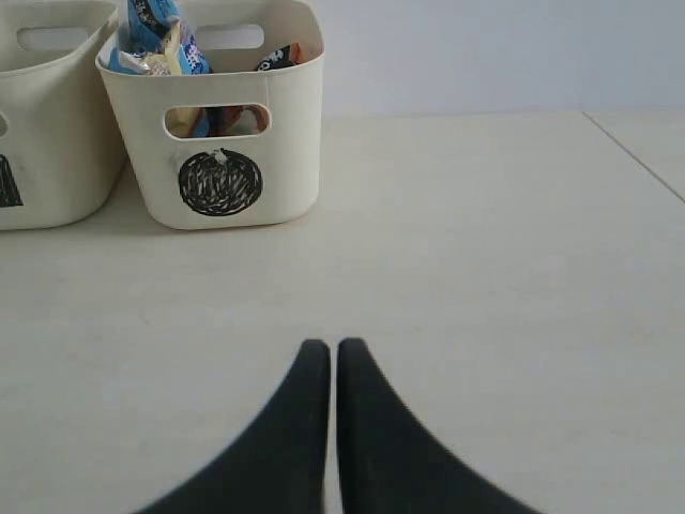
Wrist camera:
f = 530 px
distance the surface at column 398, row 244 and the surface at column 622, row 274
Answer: Estimated: 17.6 cm.
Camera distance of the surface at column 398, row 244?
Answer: About 45.2 cm from the camera.
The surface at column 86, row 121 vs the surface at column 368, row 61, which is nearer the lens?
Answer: It looks like the surface at column 86, row 121 is nearer.
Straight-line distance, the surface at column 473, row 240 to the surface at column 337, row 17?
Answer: I'd say 31.2 cm.
